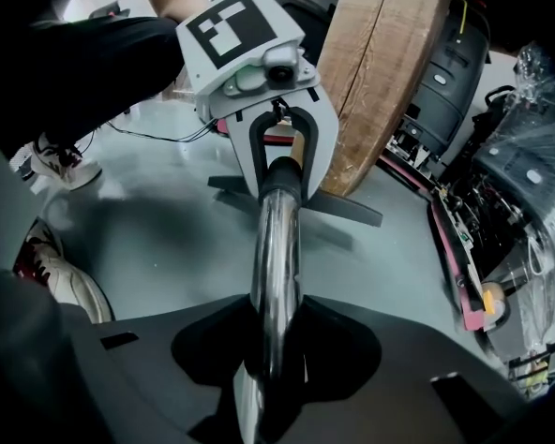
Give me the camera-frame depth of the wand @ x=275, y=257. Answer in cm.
9.8

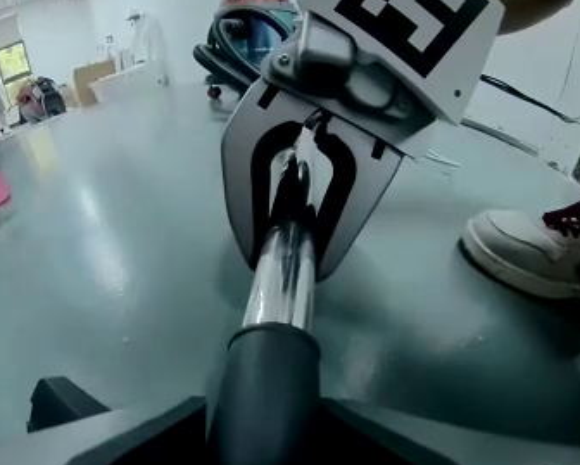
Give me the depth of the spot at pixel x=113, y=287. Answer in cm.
19.8

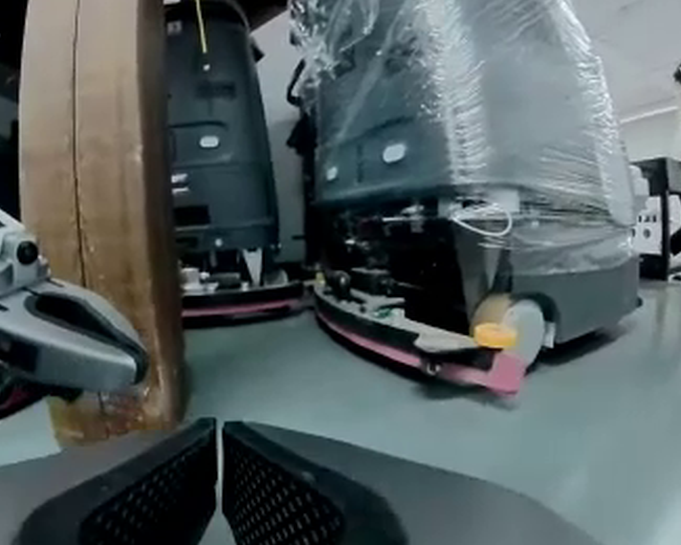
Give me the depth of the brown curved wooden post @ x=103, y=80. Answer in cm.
23.8

